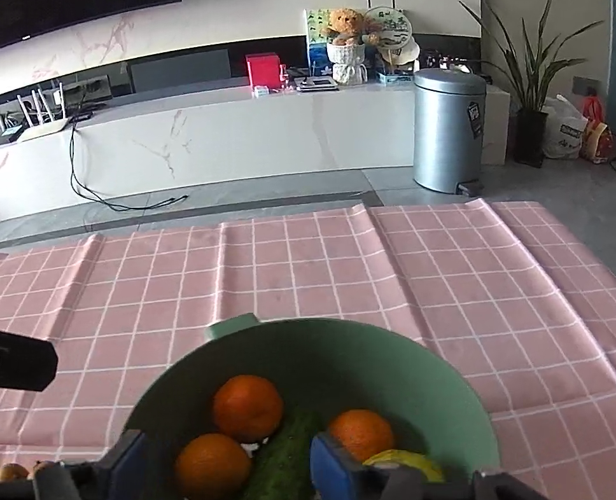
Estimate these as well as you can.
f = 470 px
With the mint-green bowl at (461,383) set to zero depth, the surface at (581,56) sits at 1.64 m.
The vector from the cucumber at (277,492) to the mint-green bowl at (461,383) has a length of 0.12 m.
When the cucumber at (277,492) and the surface at (495,248) are compared by camera distance, the farther is the surface at (495,248).
In camera coordinates, the metal bin at (448,129) has a depth of 1.49 m.
Measured from the camera, the farther of the surface at (390,8) and the surface at (487,308) is the surface at (390,8).
